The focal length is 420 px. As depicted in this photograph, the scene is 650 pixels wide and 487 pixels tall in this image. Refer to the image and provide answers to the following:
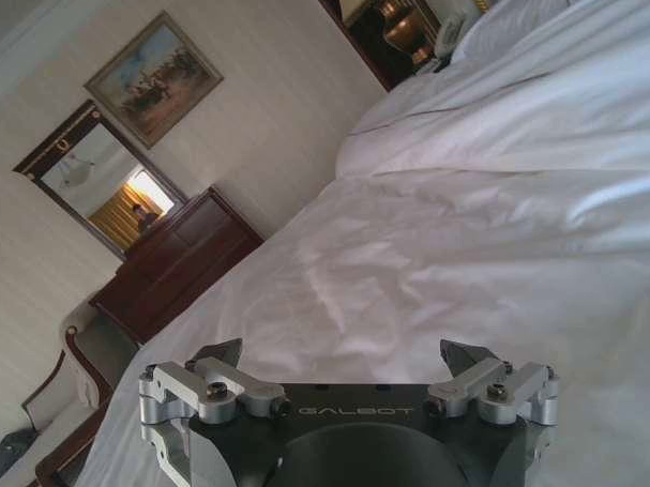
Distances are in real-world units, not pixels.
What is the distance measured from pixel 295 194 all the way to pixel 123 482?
8.914 feet

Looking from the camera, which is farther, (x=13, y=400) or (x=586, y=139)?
(x=13, y=400)

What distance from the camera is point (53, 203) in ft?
9.702

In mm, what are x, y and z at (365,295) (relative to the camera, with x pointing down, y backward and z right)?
(79, -626, 61)

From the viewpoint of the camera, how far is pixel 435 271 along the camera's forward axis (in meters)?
0.548

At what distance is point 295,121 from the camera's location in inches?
126.73

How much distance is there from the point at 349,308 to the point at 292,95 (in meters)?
2.832

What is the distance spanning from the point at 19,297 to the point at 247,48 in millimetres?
2464

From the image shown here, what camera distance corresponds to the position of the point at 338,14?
3.013 metres

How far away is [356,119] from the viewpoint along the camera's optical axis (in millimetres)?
3308

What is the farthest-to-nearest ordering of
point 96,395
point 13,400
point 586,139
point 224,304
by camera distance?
point 13,400, point 96,395, point 224,304, point 586,139

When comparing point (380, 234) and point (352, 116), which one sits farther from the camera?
point (352, 116)

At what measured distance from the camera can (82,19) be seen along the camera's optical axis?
2798mm

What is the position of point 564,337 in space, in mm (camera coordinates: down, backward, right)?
(81, -357, 206)

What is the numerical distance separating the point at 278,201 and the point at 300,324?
2.645 meters

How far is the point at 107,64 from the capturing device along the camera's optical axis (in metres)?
2.877

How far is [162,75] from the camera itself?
2.961 m

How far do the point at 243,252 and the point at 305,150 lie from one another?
3.163 ft

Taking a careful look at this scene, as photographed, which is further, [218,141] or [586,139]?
[218,141]

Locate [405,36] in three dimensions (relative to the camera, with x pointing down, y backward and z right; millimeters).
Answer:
(-994, -2027, 386)

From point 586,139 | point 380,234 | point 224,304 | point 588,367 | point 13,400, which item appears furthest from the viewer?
point 13,400

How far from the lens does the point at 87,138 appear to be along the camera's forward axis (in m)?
2.905

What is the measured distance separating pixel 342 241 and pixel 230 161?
2506 mm
